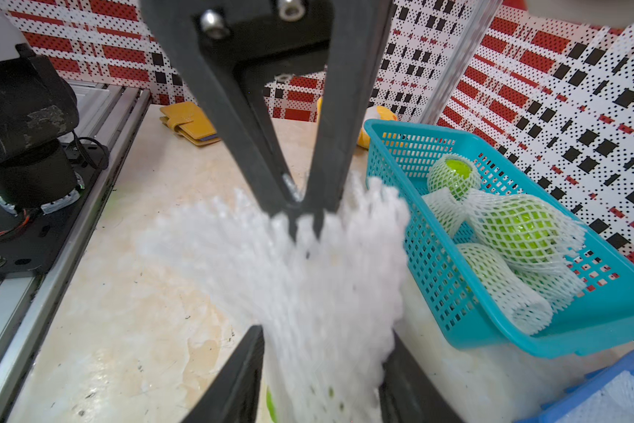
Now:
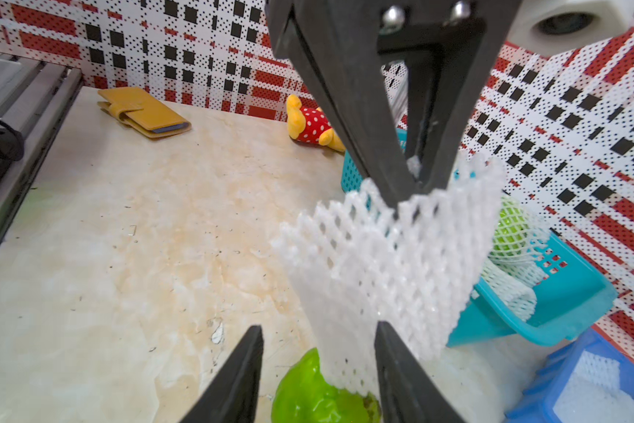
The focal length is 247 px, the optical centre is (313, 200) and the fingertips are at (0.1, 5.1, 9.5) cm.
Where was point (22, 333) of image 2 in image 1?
[105, 295]
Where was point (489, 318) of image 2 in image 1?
[489, 324]
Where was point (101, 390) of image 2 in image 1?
[151, 341]
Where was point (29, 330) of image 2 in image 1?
[109, 293]
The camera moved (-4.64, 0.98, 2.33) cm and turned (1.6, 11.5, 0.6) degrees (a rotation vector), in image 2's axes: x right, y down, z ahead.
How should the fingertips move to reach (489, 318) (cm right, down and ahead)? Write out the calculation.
Same point in image 1: (489, 324)
Lens distortion: small
With the camera's turn undone = (489, 324) rotated by (-1.6, -11.5, -0.6) degrees = (426, 317)
Shift in x = 426 - 489 = -63 px
Pixels from centre = 426 - 313 = 113 px
Depth = (focal length · move right - pixels from centre · move ahead) / shift = (247 · (-4.64) - 113 · 2.33) / (-63) = (-1146.08 - 263.29) / (-63) = -1409.37 / (-63) = 22.4 cm
Right of the camera ≈ 15.9 cm
Down from the camera ≈ 9.9 cm
Offset = (right, down, depth) - fingertips = (15.9, 9.9, 22.4) - (0.1, 5.1, 9.5) = (15.8, 4.8, 12.9) cm
Between the fingers? no
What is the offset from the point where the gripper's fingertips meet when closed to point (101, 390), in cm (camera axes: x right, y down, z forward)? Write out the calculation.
Same point in image 1: (151, 341)
Lens distortion: small
With the camera's turn undone = (151, 341) rotated by (-1.6, -11.5, -0.6) degrees = (66, 379)
Shift in x = 66 - 101 = -35 px
Pixels from centre = 66 - 313 = -247 px
Depth = (focal length · move right - pixels from centre · move ahead) / shift = (247 · (-4.64) - (-247) · 2.33) / (-35) = (-1146.08 - (-575.51)) / (-35) = -570.57 / (-35) = 16.3 cm
Right of the camera ≈ -14.1 cm
Down from the camera ≈ 11.6 cm
Offset = (right, down, depth) - fingertips = (-14.1, 11.6, 16.3) - (0.1, 5.1, 9.5) = (-14.2, 6.5, 6.8) cm
Between the fingers? no
